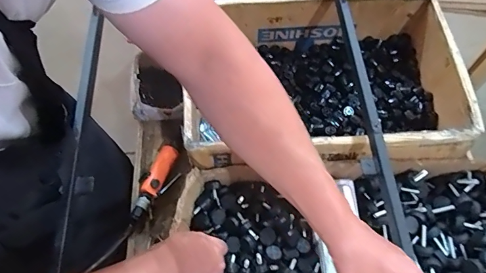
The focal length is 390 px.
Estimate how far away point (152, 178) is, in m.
0.81
